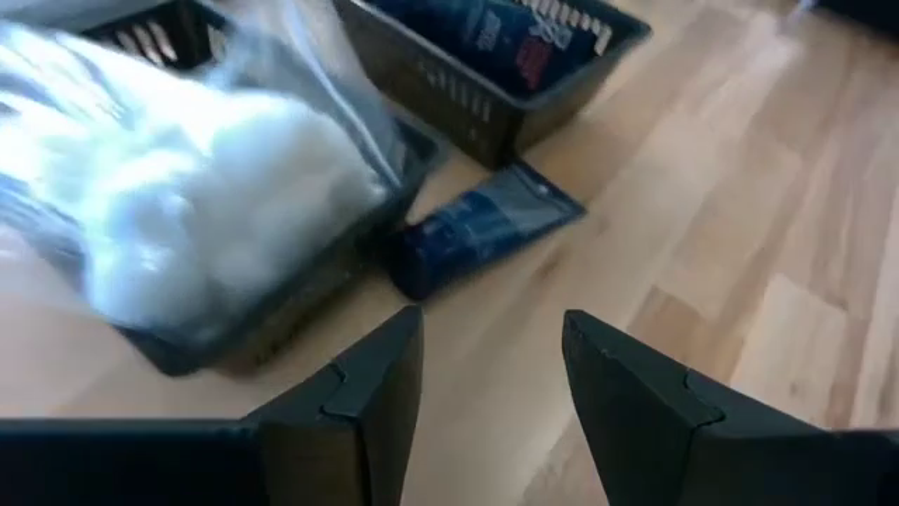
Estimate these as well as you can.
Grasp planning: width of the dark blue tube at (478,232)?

Close to 1.2 in.

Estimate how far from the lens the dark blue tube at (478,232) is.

Around 7.1 in.

